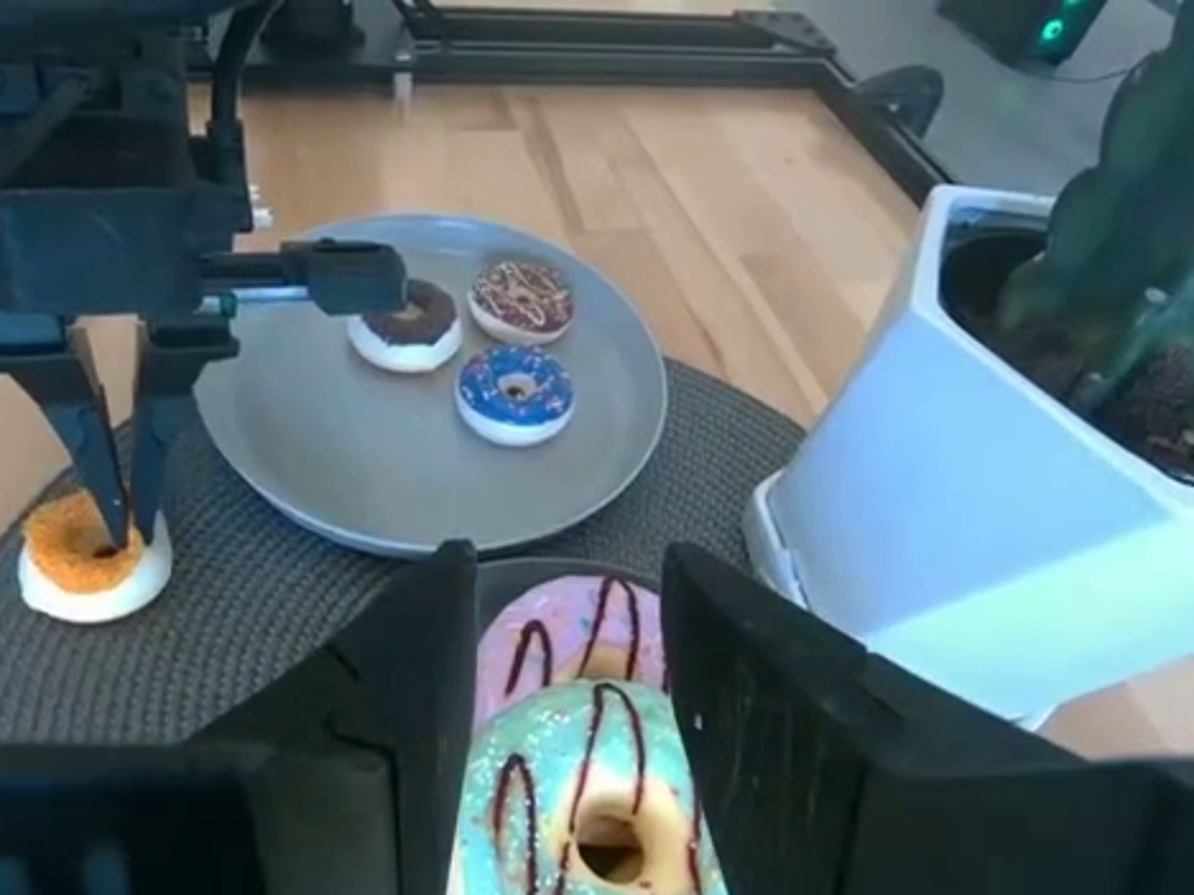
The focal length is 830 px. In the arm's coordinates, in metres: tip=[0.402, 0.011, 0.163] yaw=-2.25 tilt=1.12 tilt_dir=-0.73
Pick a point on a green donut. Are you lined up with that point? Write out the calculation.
Green donut: pixel (572, 794)
Where the gripper would land if it went straight down: (496, 866)
Offset right in the picture ≈ 0.019 m
Offset up in the picture ≈ 0.018 m
Picture right, in the arm's axes = (cos(yaw), sin(yaw)) = (cos(-2.25), sin(-2.25)) = (-0.628, -0.778)
Picture up, in the arm's axes = (-sin(yaw), cos(yaw)) = (0.778, -0.628)
Move = offset right × picture right + offset up × picture up = 0.019 × (-0.628, -0.778) + 0.018 × (0.778, -0.628) = (0.002, -0.026) m
Target = tip + move = (0.402, 0.011) + (0.002, -0.026) = (0.404, -0.015) m
Length of the move = √(0.002² + (-0.026)²) = 0.026 m
Lined up (within 0.02 m)? 0.026 ≥ 0.02, so no
